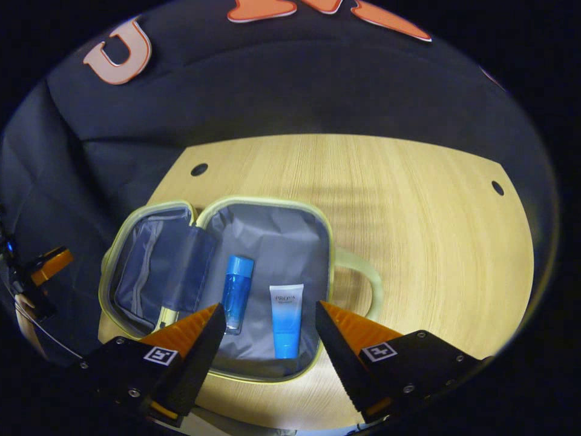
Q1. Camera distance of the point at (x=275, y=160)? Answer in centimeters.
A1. 44.2

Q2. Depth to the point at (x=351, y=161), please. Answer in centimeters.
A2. 40.7

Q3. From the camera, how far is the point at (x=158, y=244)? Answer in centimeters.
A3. 29.7

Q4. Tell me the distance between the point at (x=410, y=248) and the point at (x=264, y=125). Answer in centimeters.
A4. 43.7

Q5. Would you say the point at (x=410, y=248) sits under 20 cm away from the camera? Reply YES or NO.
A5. NO

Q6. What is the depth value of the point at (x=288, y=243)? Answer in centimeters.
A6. 30.3

